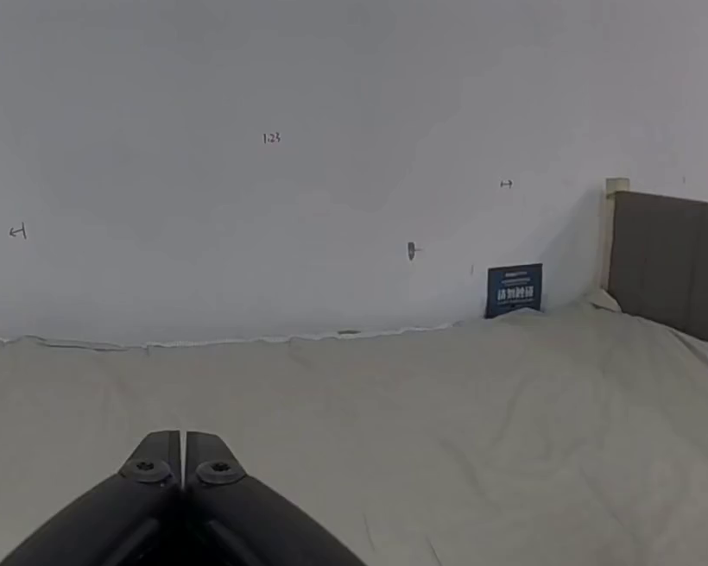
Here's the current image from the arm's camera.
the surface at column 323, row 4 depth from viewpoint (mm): 1038
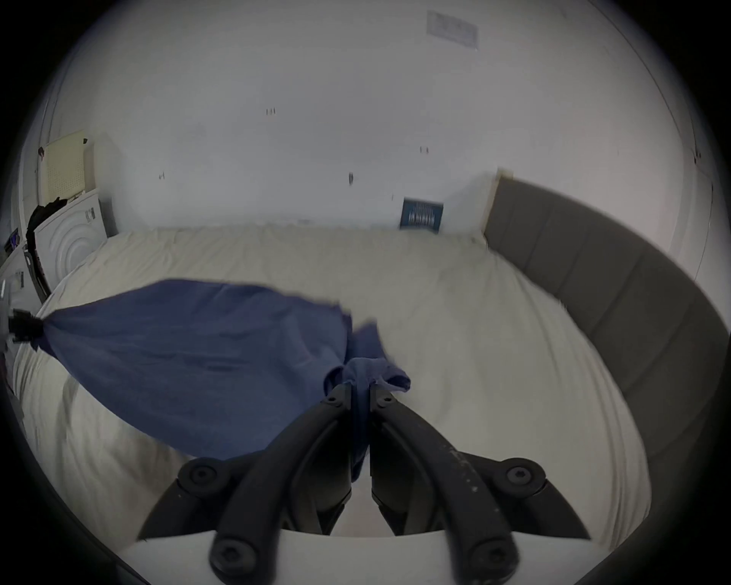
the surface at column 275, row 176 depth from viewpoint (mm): 737
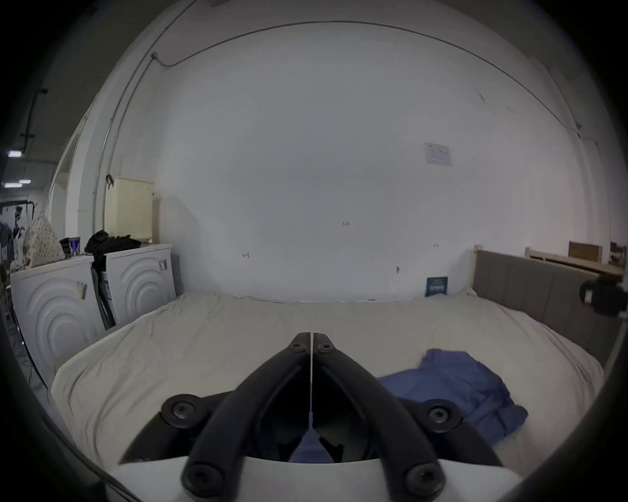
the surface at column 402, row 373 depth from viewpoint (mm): 424
